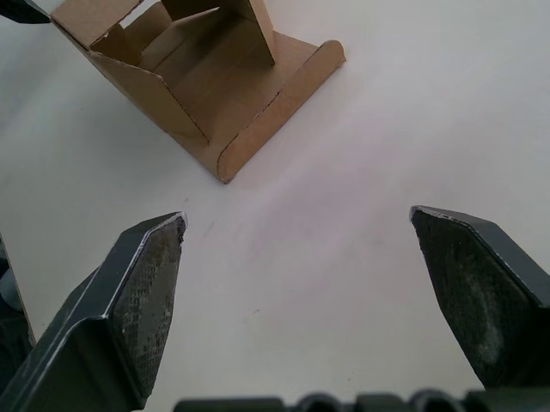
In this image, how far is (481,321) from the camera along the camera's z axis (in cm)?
7.0

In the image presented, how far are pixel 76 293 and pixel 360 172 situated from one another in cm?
13.4

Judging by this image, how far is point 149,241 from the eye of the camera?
73 mm

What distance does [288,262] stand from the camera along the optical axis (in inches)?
6.25

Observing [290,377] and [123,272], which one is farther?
[290,377]

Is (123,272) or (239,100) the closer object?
(123,272)

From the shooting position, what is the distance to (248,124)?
0.18 meters

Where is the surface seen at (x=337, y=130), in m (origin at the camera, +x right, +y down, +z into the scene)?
(0.033, -0.039, 0.181)

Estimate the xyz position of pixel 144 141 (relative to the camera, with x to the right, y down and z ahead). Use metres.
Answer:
(-0.089, -0.043, 0.228)

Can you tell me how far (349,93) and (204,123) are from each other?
0.289 feet

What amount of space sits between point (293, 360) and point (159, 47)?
249 mm

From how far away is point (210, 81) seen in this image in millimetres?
221

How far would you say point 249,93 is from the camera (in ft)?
0.67

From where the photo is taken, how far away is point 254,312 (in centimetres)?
15.3

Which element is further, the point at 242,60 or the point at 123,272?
the point at 242,60

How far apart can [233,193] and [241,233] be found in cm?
2.5

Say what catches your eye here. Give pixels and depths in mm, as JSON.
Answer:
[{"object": "box", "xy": [203, 81], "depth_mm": 225}]

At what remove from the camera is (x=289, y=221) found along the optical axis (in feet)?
0.55
